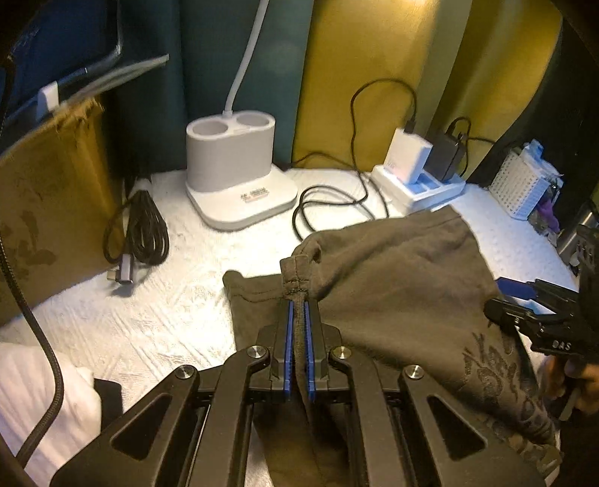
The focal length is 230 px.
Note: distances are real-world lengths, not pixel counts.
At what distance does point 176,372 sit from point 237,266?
0.115 m

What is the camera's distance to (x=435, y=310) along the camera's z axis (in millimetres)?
138

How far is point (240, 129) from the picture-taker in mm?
186

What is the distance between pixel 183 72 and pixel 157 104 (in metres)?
0.039

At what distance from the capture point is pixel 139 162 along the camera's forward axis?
0.201m

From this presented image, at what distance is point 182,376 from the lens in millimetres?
60

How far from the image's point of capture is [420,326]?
127 mm

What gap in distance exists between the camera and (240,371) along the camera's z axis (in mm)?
66

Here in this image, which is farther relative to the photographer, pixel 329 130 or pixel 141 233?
pixel 329 130

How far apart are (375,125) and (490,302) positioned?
0.226m

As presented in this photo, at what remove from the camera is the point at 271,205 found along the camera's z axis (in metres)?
0.209

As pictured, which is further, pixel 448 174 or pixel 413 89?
pixel 448 174

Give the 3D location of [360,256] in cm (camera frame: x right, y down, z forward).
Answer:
(4.1, 0.9, 15.1)

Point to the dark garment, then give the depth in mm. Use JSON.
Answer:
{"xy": [395, 270], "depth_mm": 147}

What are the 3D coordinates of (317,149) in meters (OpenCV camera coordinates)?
(0.022, -0.119, 0.274)

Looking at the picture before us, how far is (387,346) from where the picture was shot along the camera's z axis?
11.3 cm

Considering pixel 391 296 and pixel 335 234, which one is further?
pixel 335 234

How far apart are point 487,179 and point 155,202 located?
577 mm
